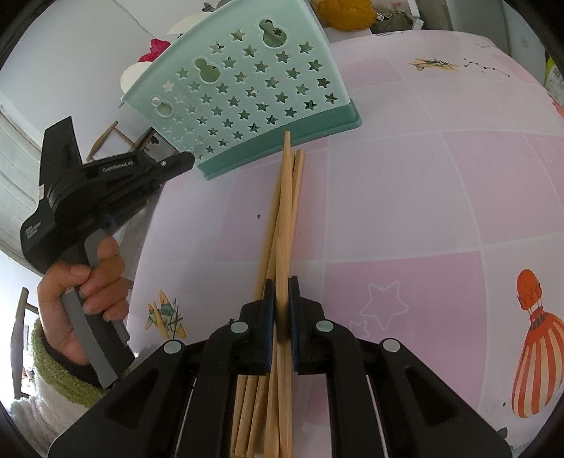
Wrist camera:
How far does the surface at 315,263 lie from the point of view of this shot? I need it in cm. 12.9 cm
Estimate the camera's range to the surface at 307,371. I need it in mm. 66 mm
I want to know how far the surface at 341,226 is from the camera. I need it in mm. 131 mm
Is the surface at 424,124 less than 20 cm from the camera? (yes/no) yes
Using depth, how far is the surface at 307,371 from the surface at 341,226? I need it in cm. 8.9 cm
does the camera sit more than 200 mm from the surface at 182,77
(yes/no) no
